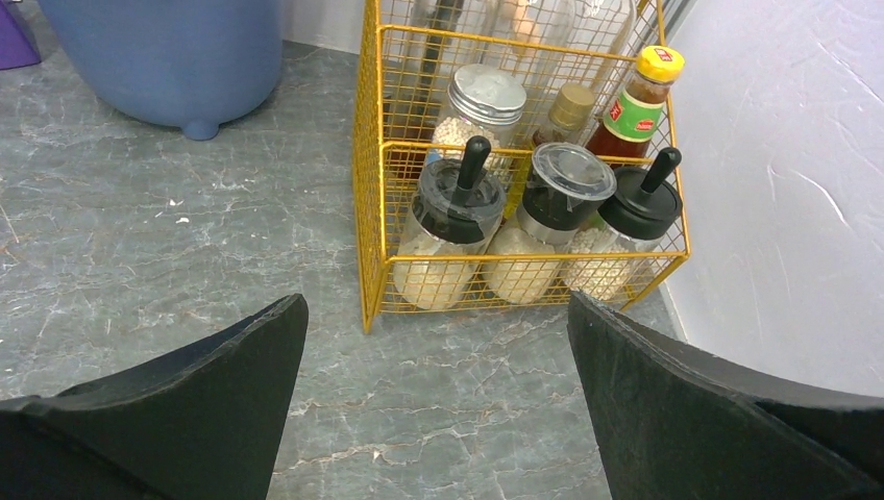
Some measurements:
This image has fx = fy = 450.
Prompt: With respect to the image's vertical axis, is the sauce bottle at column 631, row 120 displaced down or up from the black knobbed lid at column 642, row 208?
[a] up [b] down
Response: a

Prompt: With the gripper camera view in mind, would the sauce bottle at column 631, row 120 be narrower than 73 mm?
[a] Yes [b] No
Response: a

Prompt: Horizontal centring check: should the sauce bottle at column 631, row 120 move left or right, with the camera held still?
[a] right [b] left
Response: b

